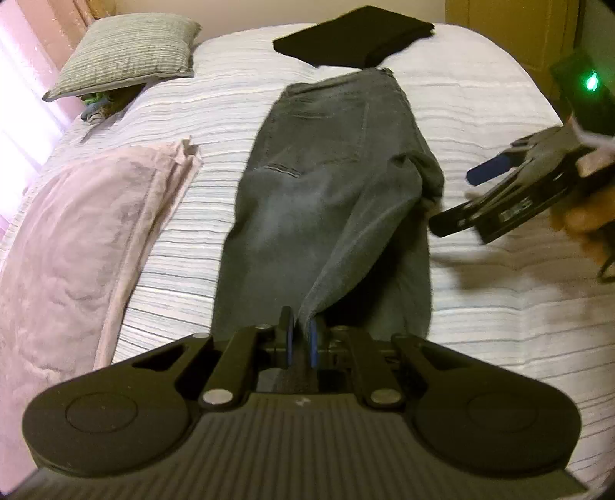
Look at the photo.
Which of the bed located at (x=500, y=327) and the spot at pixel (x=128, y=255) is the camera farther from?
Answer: spot at pixel (x=128, y=255)
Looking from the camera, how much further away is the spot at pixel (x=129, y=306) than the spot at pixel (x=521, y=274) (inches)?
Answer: 3.4
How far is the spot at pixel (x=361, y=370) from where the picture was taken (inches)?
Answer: 2.9
